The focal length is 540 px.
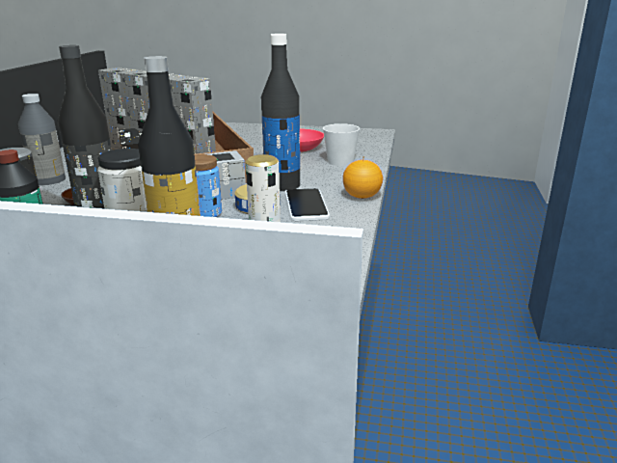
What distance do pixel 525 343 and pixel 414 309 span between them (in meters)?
0.46

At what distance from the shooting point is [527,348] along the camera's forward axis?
2055 millimetres

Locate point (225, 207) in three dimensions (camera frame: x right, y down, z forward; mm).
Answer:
(-159, -45, 1030)

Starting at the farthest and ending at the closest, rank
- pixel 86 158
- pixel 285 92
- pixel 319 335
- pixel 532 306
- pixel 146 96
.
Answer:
pixel 532 306 → pixel 146 96 → pixel 285 92 → pixel 86 158 → pixel 319 335

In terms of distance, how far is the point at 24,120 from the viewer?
109.8 centimetres

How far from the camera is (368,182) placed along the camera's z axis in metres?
1.03

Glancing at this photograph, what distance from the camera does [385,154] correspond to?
134.0 centimetres

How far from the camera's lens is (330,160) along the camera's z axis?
4.158 feet

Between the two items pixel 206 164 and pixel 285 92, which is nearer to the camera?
pixel 206 164

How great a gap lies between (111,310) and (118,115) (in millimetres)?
777

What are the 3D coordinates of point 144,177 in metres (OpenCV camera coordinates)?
(-0.232, -0.077, 0.759)

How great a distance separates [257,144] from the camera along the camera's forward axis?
143.4cm

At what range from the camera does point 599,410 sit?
1758 millimetres

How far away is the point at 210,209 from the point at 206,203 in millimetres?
15

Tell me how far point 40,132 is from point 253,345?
773mm

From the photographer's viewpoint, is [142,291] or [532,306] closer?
[142,291]

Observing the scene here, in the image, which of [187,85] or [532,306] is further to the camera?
[532,306]

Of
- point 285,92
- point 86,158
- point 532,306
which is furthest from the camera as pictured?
point 532,306

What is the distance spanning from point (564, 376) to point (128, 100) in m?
1.69

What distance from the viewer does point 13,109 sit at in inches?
51.04

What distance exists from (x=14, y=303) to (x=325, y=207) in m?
0.54

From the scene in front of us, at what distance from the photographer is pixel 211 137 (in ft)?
3.89

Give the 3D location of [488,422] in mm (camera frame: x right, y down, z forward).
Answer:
(571, 608, 1711)
